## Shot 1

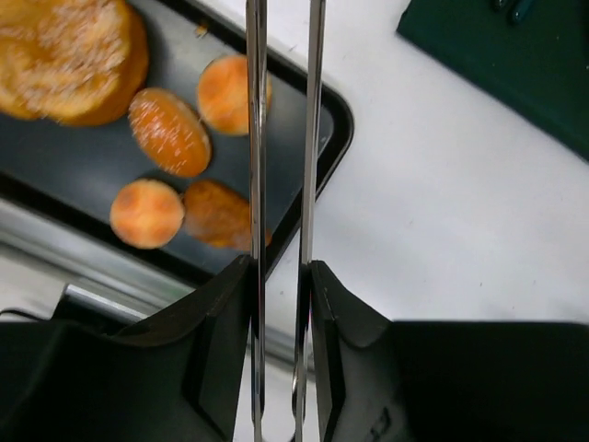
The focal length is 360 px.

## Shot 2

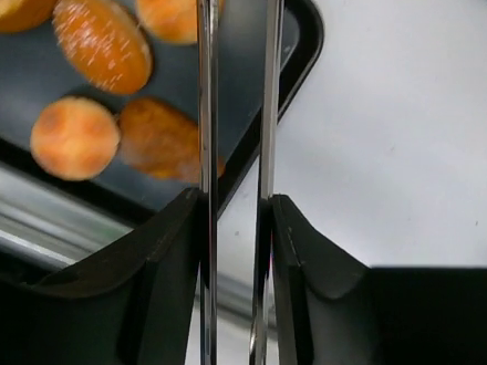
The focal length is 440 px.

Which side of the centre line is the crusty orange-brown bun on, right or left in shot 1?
Left
